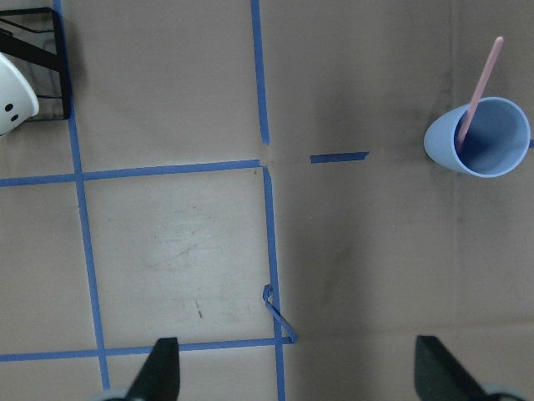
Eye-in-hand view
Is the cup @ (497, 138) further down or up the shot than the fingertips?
up
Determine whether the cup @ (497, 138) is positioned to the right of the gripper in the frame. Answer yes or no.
yes
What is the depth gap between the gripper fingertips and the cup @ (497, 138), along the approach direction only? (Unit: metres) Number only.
0.271
